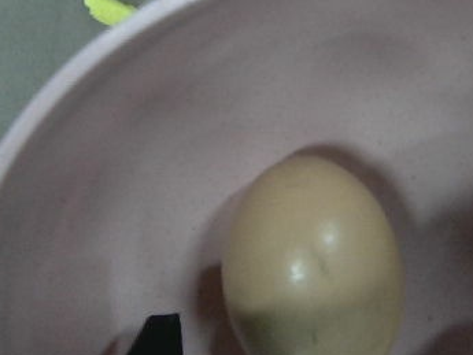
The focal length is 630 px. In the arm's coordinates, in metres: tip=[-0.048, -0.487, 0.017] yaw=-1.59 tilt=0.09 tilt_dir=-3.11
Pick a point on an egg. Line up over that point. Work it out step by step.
Egg: pixel (310, 276)
Spot straight below the gripper: (370, 328)
Offset right in the image ≈ -0.014 m
Offset up in the image ≈ 0.023 m
Image right, in the arm's axes = (cos(yaw), sin(yaw)) = (cos(-1.59), sin(-1.59)) = (-0.019, -1.000)
Image up, in the arm's axes = (-sin(yaw), cos(yaw)) = (1.000, -0.019)
Move = offset right · image right + offset up · image up = -0.014 · (-0.019, -1.000) + 0.023 · (1.000, -0.019) = (0.023, 0.014) m
Target = tip + move = (-0.048, -0.487) + (0.023, 0.014) = (-0.025, -0.473) m
Distance to move = √(0.023² + 0.014²) = 0.027 m
Lined up before the move (within 0.02 m)? 0.027 ≥ 0.02, so no
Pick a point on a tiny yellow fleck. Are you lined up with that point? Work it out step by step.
Tiny yellow fleck: pixel (106, 7)
Spot straight below the gripper: (370, 328)
Offset right in the image ≈ -0.068 m
Offset up in the image ≈ 0.081 m
Image right, in the arm's axes = (cos(yaw), sin(yaw)) = (cos(-1.59), sin(-1.59)) = (-0.019, -1.000)
Image up, in the arm's axes = (-sin(yaw), cos(yaw)) = (1.000, -0.019)
Move = offset right · image right + offset up · image up = -0.068 · (-0.019, -1.000) + 0.081 · (1.000, -0.019) = (0.082, 0.066) m
Target = tip + move = (-0.048, -0.487) + (0.082, 0.066) = (0.034, -0.421) m
Distance to move = √(0.082² + 0.066²) = 0.105 m
Lined up (within 0.02 m)? 0.105 ≥ 0.02, so no
